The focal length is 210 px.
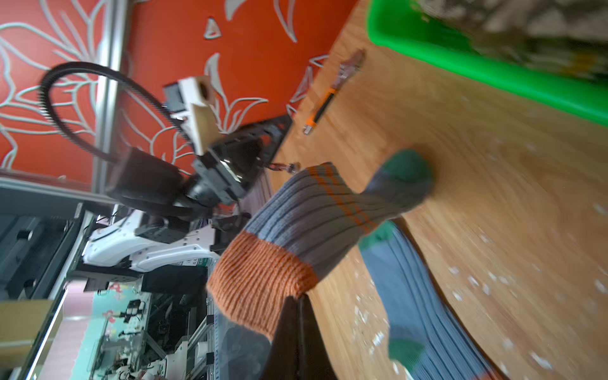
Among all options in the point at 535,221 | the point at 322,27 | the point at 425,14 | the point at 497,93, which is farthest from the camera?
the point at 322,27

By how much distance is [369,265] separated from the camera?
12.28 inches

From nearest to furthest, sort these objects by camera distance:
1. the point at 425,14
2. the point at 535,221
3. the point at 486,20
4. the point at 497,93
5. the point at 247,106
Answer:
the point at 535,221 < the point at 486,20 < the point at 497,93 < the point at 425,14 < the point at 247,106

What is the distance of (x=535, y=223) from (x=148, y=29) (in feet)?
2.275

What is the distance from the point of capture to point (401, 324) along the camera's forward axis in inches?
10.32

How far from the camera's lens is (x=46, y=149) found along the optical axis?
0.523 meters

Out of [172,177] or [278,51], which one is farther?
[278,51]

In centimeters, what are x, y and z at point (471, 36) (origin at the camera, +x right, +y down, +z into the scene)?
(18.4, -14.7, 22.4)

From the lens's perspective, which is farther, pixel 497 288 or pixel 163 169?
pixel 163 169

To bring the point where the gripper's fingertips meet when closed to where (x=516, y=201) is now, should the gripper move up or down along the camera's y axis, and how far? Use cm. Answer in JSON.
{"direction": "up", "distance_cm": 3.6}

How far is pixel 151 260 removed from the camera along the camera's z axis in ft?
1.413

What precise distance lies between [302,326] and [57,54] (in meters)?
0.684

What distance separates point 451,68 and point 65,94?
2.388 feet

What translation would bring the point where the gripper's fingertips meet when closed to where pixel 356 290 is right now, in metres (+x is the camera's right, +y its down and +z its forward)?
(0.090, 0.099, 0.232)

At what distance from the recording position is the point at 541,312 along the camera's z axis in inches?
7.04

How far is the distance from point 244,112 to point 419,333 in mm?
613

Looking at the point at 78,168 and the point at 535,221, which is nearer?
the point at 535,221

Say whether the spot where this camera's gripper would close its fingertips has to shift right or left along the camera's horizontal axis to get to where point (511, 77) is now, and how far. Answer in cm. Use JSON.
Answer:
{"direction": "right", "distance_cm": 15.0}

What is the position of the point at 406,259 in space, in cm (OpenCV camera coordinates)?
(13.9, 8.7, 27.1)

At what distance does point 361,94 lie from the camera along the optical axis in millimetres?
413

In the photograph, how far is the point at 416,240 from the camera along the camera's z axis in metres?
0.273

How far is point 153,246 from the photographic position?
0.426 meters

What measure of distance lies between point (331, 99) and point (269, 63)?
216mm

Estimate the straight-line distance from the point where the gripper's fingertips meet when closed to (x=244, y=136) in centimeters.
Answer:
19.3

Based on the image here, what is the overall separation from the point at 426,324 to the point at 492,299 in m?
0.072

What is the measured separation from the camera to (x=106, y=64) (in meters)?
0.458

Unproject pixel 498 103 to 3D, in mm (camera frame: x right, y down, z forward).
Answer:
(222, -85, 235)
